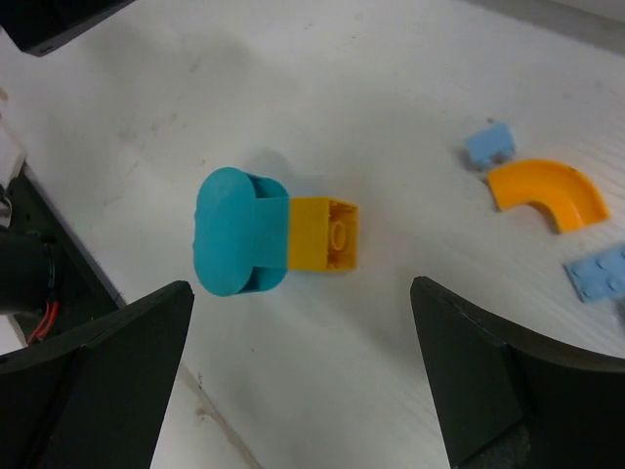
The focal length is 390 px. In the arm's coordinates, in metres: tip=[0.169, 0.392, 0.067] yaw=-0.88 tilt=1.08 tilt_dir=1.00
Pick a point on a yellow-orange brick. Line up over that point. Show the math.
Yellow-orange brick: at (327, 234)
Going straight down, the gripper lands at: (349, 286)
Gap right in the picture: about 0.004 m
Gap up in the picture: about 0.021 m
Picture right, in the arm's axes = (cos(yaw), sin(yaw)) = (cos(-0.88), sin(-0.88)) = (0.637, -0.771)
Picture up, in the arm's axes = (-sin(yaw), cos(yaw)) = (0.771, 0.637)
Move = gap right * picture right + gap up * picture up = 0.004 * (0.637, -0.771) + 0.021 * (0.771, 0.637) = (0.019, 0.010) m
Goal = tip + move = (0.169, 0.392) + (0.019, 0.010) = (0.188, 0.402) m
Length of the move = sqrt(0.019^2 + 0.010^2) = 0.021 m
Lined up before the move (within 0.02 m)? 0.021 >= 0.02, so no
